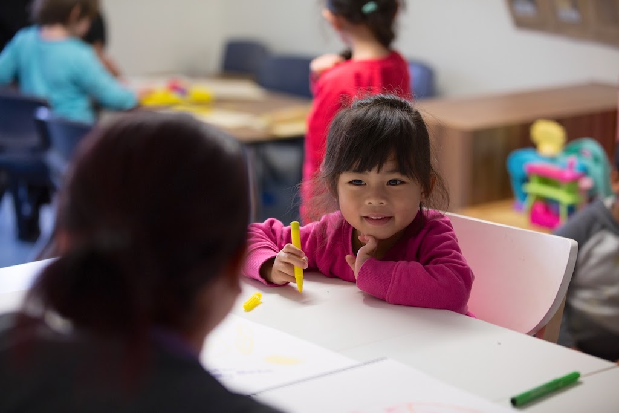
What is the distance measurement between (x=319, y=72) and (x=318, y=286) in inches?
45.0

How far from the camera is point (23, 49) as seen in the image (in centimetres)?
344

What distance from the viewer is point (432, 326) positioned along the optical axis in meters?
1.23

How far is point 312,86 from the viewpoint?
258 cm

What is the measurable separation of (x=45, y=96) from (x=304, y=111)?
1135 millimetres

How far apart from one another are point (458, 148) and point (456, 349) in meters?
1.77

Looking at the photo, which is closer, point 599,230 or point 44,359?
point 44,359

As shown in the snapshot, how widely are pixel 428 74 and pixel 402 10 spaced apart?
2148mm

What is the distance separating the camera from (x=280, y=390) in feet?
3.28

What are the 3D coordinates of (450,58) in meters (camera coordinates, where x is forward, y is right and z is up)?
(4.62, 0.83, 0.87)

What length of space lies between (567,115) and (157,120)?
269 cm

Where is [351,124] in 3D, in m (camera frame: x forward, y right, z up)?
(1.41, 0.08, 0.15)

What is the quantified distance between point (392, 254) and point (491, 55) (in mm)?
3162

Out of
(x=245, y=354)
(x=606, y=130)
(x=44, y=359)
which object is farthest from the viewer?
(x=606, y=130)

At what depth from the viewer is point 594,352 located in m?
2.02

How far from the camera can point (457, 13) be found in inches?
177

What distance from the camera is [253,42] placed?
20.1 ft

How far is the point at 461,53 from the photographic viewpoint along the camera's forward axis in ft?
14.9

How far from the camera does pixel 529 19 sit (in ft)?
13.1

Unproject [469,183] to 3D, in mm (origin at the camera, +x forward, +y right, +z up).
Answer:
(2873, 588, 84)

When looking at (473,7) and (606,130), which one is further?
(473,7)

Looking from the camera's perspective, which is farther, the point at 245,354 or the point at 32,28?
the point at 32,28

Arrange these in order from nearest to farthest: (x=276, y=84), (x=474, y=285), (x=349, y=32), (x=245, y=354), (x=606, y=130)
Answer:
(x=245, y=354) → (x=474, y=285) → (x=349, y=32) → (x=606, y=130) → (x=276, y=84)
